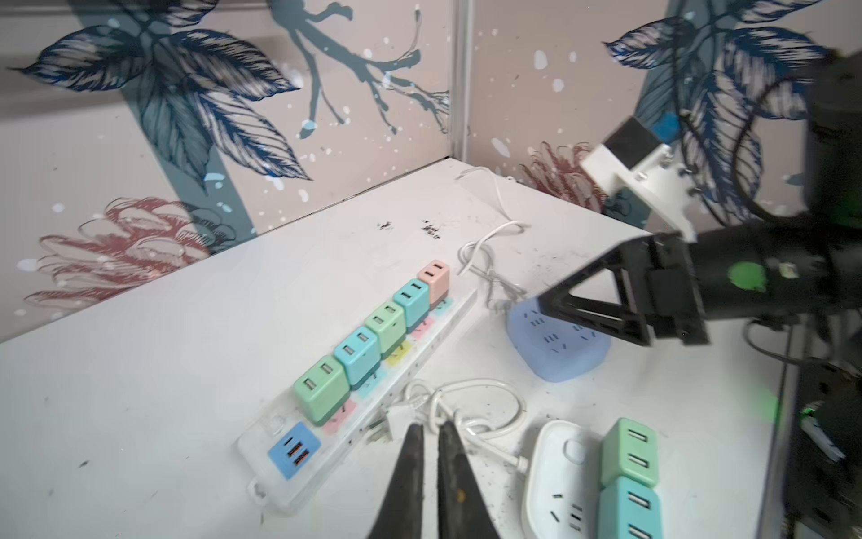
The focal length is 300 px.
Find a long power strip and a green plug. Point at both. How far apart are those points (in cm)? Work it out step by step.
Long power strip: at (276, 492), depth ≈ 24.2 cm
Green plug: at (321, 388), depth ≈ 25.9 cm
Offset in the image plane ≈ 7.8 cm
Depth offset = 25.9 - 24.2 = 1.7 cm
Straight-line distance = √(offset in the image plane² + depth offset²) = √(7.8² + 1.7²) = 8.0 cm
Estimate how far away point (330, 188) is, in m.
0.69
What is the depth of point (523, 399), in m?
0.32
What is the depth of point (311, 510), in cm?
25.8
